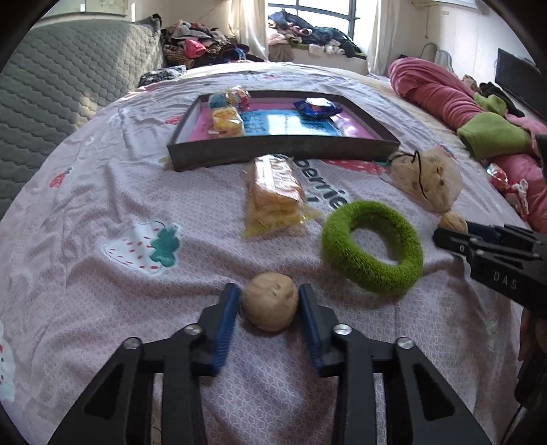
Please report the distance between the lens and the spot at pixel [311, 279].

0.128 meters, roughly.

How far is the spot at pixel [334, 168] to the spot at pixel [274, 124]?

Somewhere around 0.136 meters.

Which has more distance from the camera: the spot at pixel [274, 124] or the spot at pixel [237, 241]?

My answer is the spot at pixel [274, 124].

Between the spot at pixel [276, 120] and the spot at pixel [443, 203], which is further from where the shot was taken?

The spot at pixel [276, 120] sits farther back.

